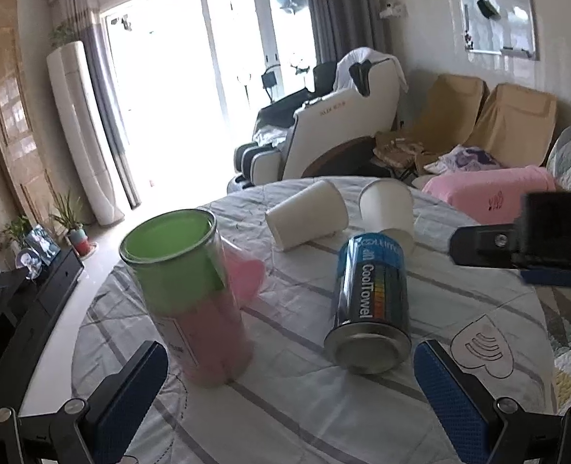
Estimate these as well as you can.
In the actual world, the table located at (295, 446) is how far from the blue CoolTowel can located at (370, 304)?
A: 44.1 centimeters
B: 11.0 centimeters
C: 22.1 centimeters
B
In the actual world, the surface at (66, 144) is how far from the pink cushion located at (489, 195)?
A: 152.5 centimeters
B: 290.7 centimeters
B
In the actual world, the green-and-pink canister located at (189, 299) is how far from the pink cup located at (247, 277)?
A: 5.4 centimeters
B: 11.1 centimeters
B
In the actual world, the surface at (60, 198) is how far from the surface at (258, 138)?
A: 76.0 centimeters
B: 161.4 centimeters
B
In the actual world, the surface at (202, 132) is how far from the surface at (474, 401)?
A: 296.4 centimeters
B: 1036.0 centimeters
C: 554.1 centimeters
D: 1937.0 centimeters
A
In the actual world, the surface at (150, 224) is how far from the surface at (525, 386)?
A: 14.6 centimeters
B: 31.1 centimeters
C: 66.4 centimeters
B
